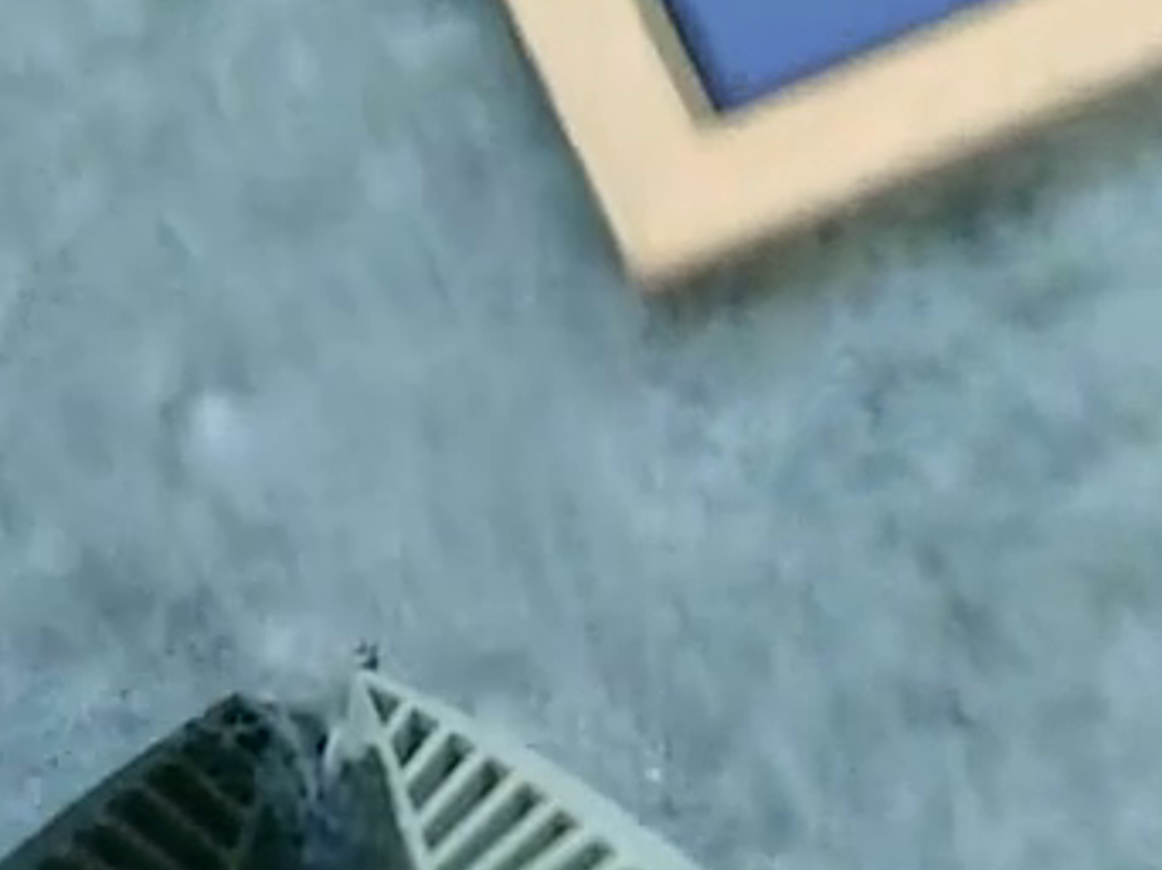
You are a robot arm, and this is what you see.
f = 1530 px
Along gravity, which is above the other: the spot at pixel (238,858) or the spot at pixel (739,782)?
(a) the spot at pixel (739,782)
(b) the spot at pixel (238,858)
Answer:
b
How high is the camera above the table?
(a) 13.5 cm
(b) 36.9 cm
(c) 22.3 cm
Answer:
a
